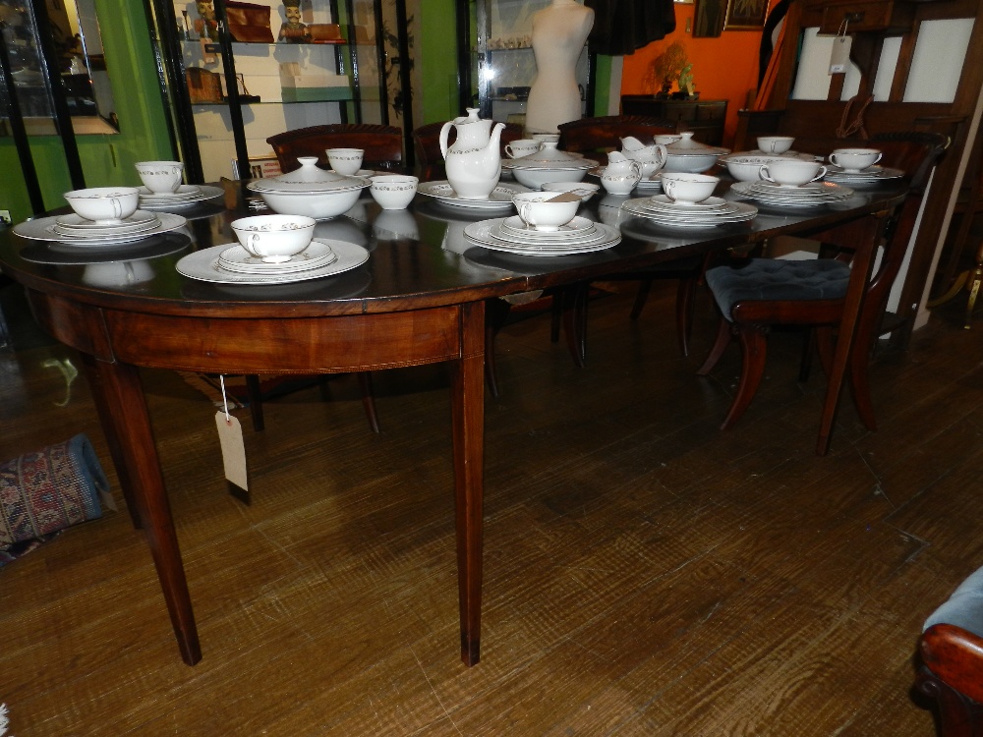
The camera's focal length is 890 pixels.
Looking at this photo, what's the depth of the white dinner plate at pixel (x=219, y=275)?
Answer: 4.2 feet
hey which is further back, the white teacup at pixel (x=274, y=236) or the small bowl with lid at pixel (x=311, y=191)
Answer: the small bowl with lid
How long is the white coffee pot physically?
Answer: 0.6 feet
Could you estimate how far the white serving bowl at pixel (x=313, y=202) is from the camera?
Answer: 5.4 feet
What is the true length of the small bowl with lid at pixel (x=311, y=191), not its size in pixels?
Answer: 0.7 feet
